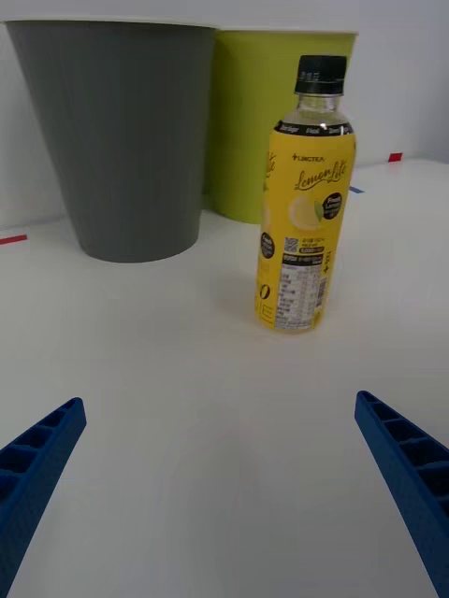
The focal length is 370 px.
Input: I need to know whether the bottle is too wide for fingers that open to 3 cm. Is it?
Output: yes
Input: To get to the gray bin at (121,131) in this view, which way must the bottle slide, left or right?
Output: left
